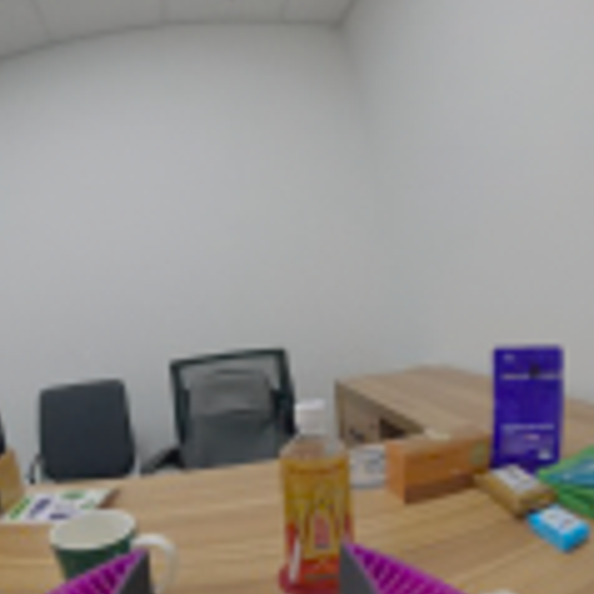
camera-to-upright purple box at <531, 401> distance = 0.58 m.
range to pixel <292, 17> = 1.98 m.
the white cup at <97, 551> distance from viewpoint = 0.30 m.
